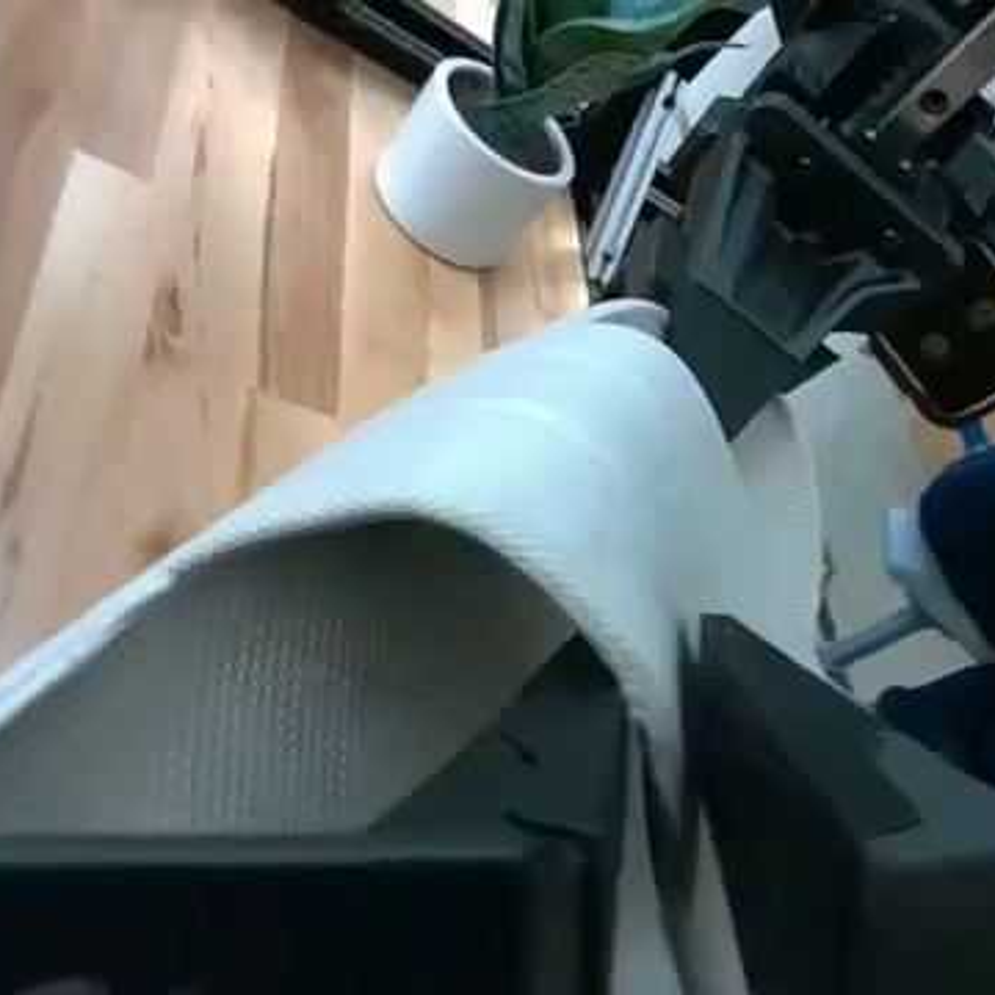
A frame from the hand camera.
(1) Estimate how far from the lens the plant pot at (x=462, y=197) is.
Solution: Around 50.5 centimetres
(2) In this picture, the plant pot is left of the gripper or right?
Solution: Left
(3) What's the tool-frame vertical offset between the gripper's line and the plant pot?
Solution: 4.6 centimetres up
